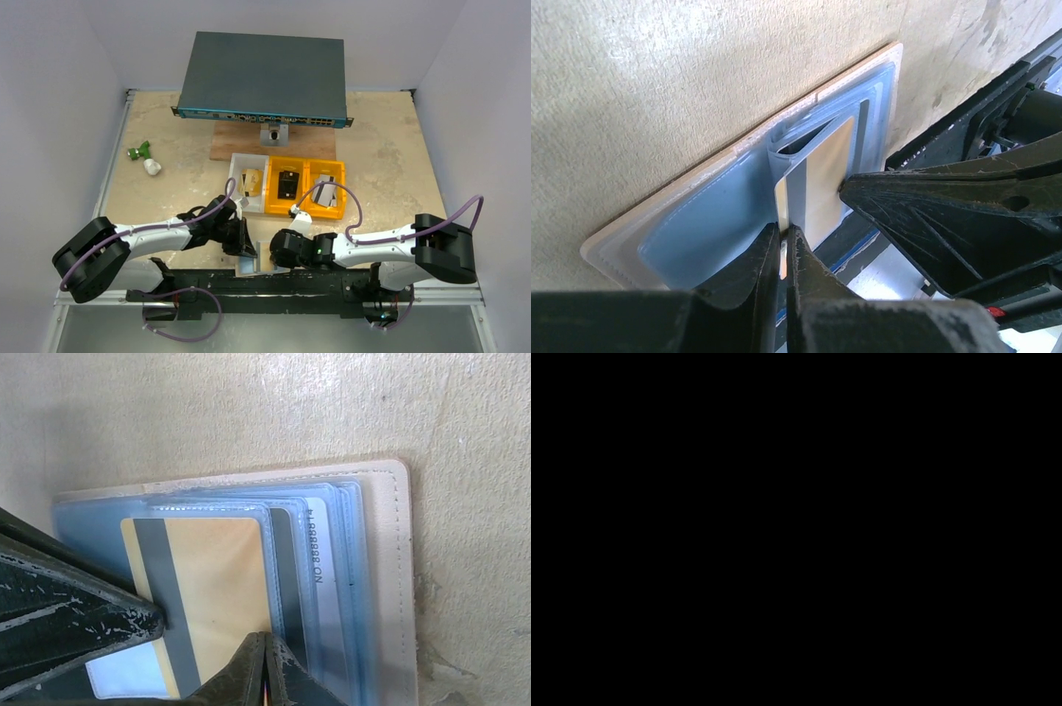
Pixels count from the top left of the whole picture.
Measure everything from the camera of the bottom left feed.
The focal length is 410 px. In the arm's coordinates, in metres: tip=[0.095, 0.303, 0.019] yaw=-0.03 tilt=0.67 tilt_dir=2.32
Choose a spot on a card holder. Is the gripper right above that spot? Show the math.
Card holder: pixel (388, 579)
Where the gripper would land: (285, 631)
Error right in the image ≈ 0.038 m
Error up in the image ≈ 0.029 m
Image right, in the arm's axes = (cos(yaw), sin(yaw)) = (cos(-0.03), sin(-0.03)) = (1.000, -0.030)
Image up, in the arm's axes = (-sin(yaw), cos(yaw)) = (0.030, 1.000)
Move = error right × image right + error up × image up = 0.038 × (1.000, -0.030) + 0.029 × (0.030, 1.000) = (0.039, 0.028) m
Target = tip + move = (0.095, 0.303) + (0.039, 0.028) = (0.134, 0.331) m
Length of the move = √(0.039² + 0.028²) = 0.048 m
Lined up (within 0.02 m)? 0.048 ≥ 0.02, so no
